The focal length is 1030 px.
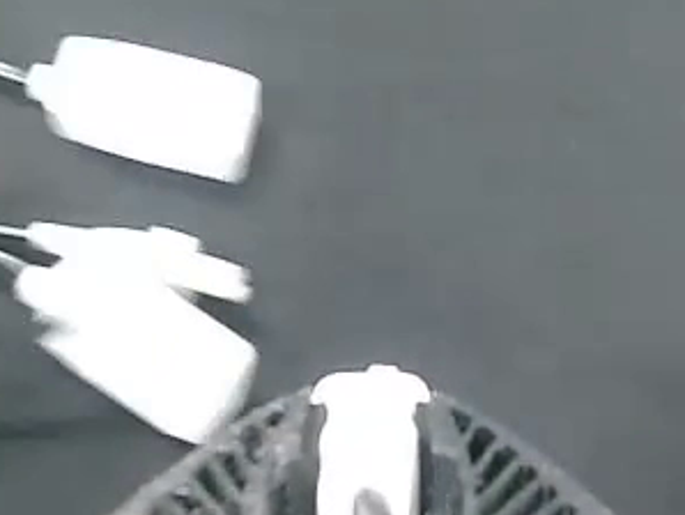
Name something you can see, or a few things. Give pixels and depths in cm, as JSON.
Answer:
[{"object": "small white plug", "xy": [368, 437], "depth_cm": 12.3}]

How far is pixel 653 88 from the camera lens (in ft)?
1.119

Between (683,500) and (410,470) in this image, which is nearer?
(410,470)

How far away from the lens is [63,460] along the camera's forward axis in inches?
11.18

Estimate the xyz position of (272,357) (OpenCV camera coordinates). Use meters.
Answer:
(-0.020, 0.028, 0.298)

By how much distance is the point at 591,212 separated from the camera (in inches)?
12.70

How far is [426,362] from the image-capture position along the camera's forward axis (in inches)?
11.84

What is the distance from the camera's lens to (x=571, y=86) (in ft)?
1.112

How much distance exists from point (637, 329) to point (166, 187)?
148 millimetres

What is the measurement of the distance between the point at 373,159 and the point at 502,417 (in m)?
0.089

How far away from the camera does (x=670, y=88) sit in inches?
13.45

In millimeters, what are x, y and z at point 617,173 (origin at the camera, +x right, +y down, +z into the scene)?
(89, -27, 328)

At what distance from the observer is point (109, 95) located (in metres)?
0.312

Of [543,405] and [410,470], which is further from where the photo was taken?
[543,405]

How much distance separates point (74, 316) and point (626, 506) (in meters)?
0.161

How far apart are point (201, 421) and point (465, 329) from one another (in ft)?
0.263

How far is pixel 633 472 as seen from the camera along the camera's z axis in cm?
29.3

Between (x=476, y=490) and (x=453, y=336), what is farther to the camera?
(x=453, y=336)
